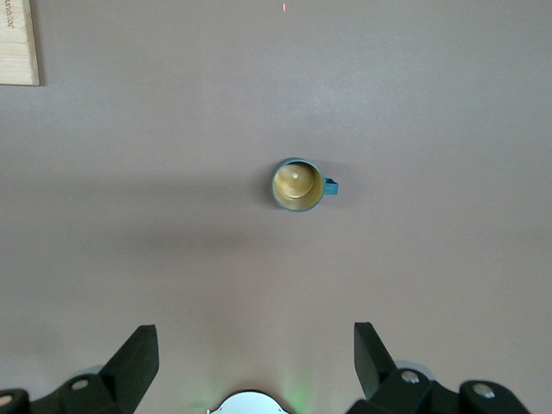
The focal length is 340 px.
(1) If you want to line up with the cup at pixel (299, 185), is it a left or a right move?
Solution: Right
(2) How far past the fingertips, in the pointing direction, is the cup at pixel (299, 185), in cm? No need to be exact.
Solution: About 44 centimetres
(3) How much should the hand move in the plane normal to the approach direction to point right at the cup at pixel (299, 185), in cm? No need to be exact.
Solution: Right 5 centimetres, up 5 centimetres
